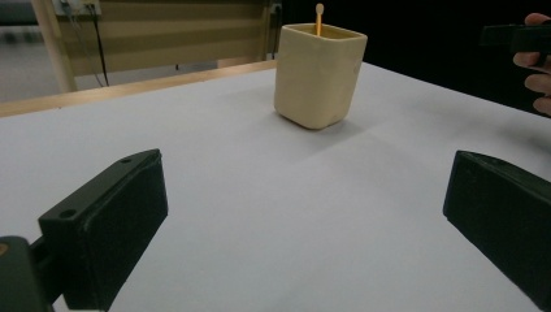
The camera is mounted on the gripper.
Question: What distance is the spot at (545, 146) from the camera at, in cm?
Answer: about 38.2 centimeters

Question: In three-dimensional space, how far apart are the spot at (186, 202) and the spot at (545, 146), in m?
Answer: about 0.468 meters

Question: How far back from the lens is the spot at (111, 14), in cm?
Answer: about 133.0 centimeters

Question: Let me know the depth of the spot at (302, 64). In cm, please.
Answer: about 32.1 centimeters

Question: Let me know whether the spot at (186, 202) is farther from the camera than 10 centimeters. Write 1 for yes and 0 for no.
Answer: 1

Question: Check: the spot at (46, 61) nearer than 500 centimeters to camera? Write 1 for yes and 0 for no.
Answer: 1

